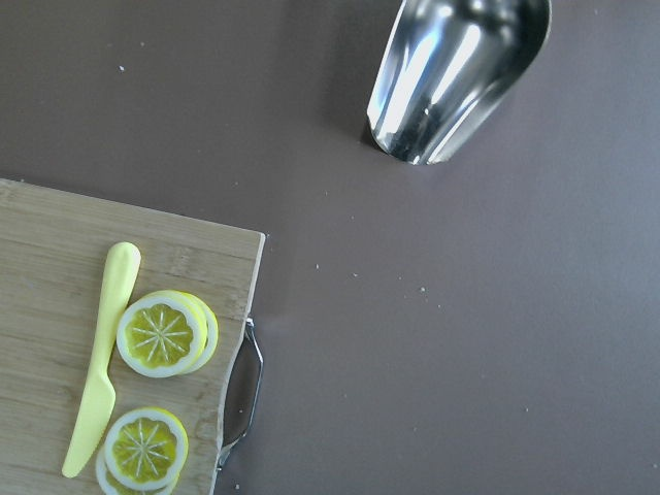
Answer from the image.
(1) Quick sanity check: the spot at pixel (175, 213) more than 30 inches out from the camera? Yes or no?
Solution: No
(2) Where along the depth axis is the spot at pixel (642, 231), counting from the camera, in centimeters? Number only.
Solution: 36.1
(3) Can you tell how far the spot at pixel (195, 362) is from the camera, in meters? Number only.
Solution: 0.333
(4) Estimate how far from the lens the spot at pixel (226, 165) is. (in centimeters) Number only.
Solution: 35.5
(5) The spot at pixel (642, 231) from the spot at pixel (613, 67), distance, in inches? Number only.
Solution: 5.0
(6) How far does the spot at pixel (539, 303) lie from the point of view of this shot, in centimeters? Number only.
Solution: 36.1
